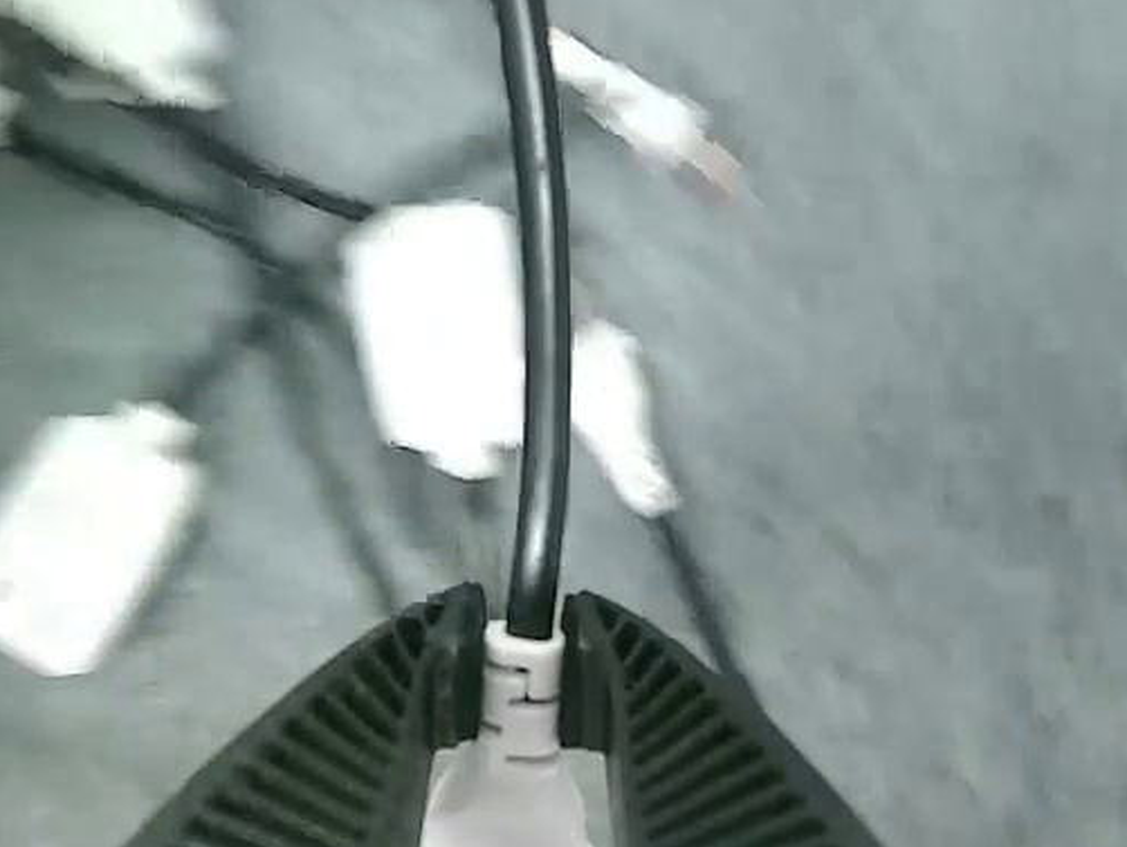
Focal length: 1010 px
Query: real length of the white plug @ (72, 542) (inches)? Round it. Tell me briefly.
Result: In real life, the white plug @ (72, 542) is about 2 in long.
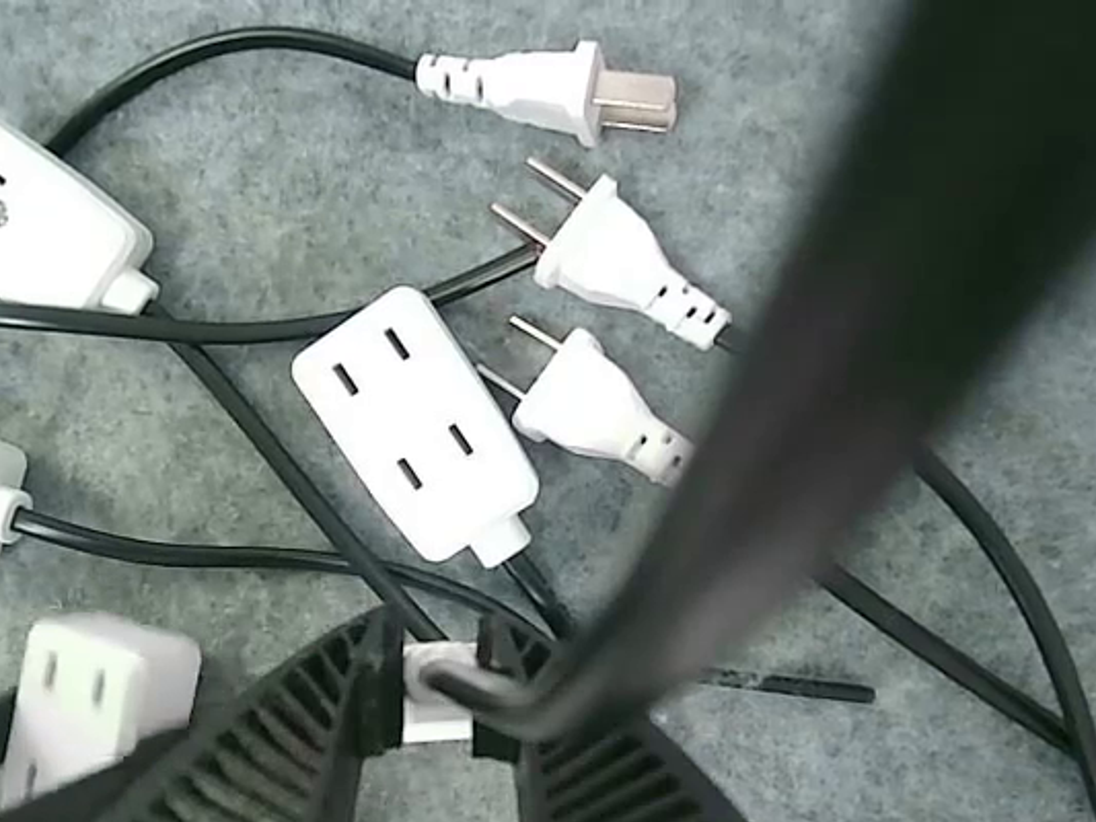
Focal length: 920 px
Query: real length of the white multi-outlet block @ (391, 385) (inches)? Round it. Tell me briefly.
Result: In real life, the white multi-outlet block @ (391, 385) is about 2 in long.
